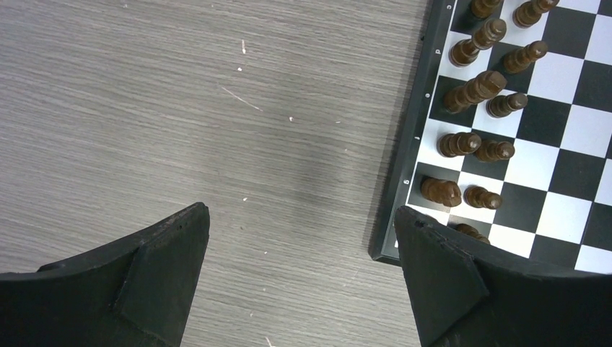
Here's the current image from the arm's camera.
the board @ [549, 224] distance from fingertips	19.2 centimetres
